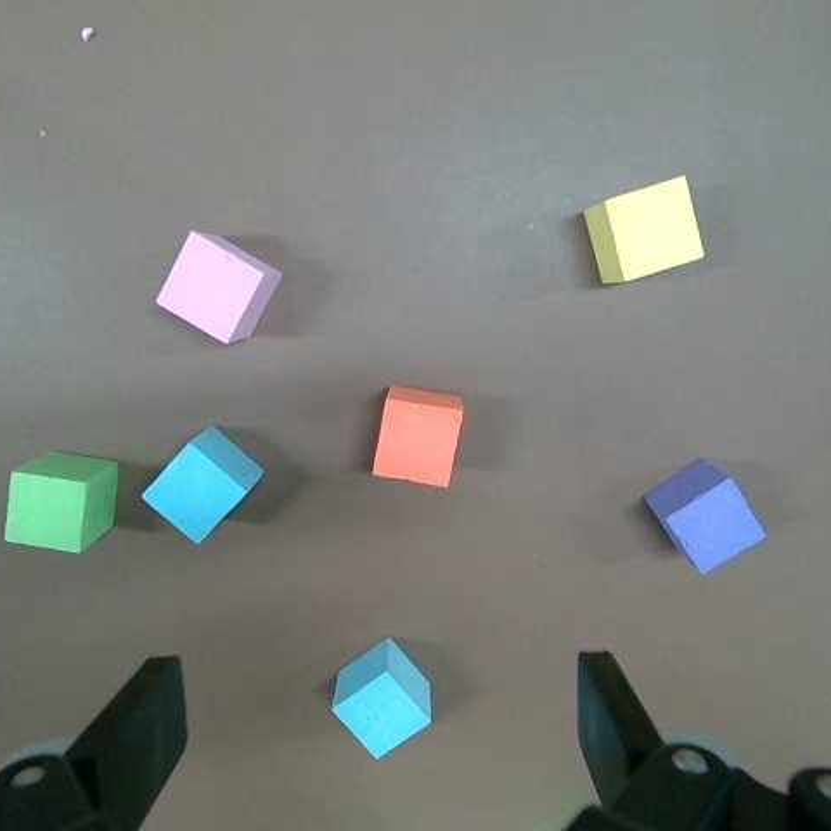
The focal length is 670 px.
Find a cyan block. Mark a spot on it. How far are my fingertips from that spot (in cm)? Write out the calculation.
Where the fingertips would meet: pixel (382, 662), depth ≈ 16.4 cm
Cyan block: pixel (380, 696), depth ≈ 56.1 cm
Forward = object depth − fingertip depth = 56.1 − 16.4 = 39.7 cm
Right of the fingertips ≈ -2.8 cm
Down from the fingertips ≈ 17.4 cm
Straight-line distance = √(forward² + right² + down²) = √(39.7² + (-2.8)² + 17.4²) = 43.4 cm
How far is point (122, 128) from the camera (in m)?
0.518
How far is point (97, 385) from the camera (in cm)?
55.9
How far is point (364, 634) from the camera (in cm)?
60.6
